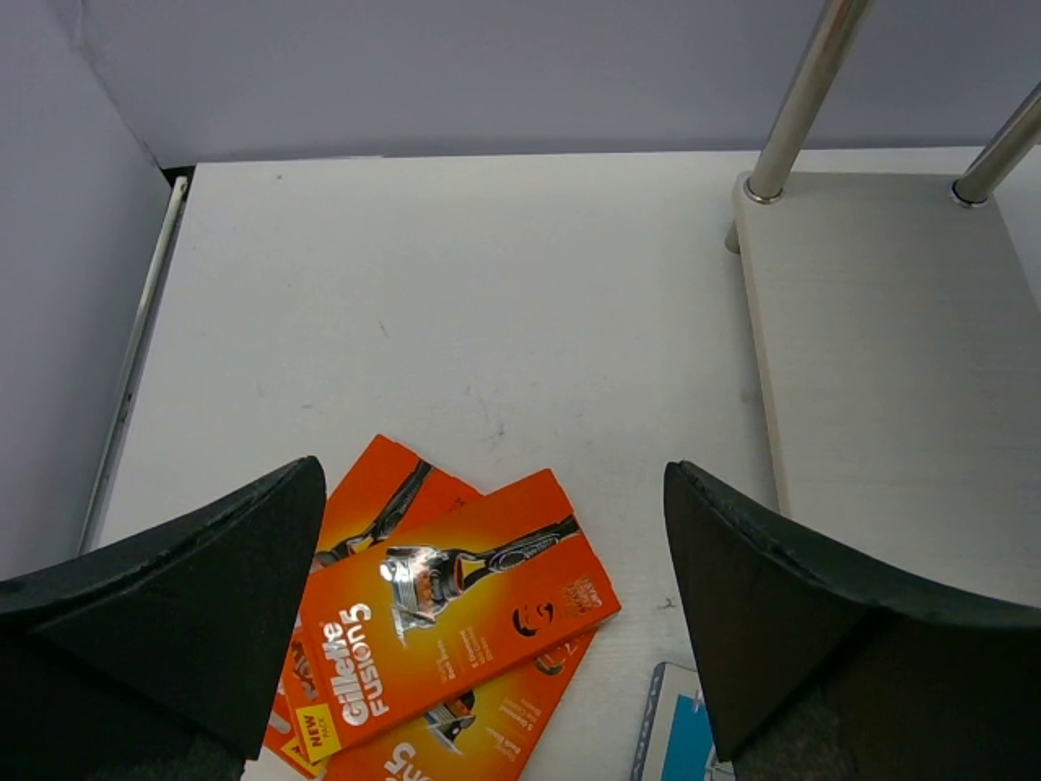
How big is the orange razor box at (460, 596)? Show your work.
True size ≈ 18.1 cm
Endpoints: (310, 673), (583, 534)
Size in the image = √((583 − 310)² + (673 − 534)²) = 306 px
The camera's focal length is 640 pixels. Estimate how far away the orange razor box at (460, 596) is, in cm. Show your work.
Depth = focal length × true size / size in the image = 640 × 18.1 / 306 = 37.9 cm
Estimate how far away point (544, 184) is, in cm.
58.5
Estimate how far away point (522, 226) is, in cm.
56.5
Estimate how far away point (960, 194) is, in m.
0.488
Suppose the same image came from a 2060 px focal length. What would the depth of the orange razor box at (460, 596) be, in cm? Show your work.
Depth = focal length × true size / size in the image = 2060 × 18.1 / 306 = 121.8 cm
